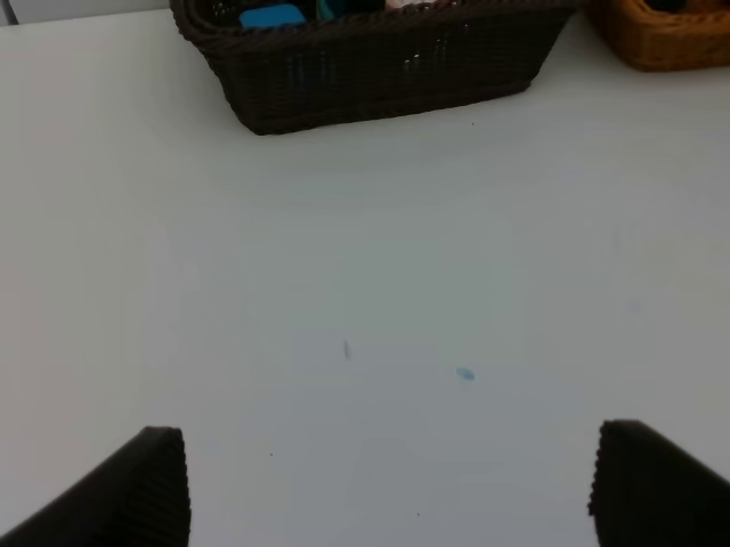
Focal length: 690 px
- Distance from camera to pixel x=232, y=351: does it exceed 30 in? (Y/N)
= N
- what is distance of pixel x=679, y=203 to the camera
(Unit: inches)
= 19.8
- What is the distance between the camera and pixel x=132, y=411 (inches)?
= 15.2
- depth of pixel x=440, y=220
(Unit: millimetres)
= 487
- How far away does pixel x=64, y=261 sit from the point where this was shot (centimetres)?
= 45.6
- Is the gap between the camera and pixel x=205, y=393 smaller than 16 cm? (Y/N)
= N
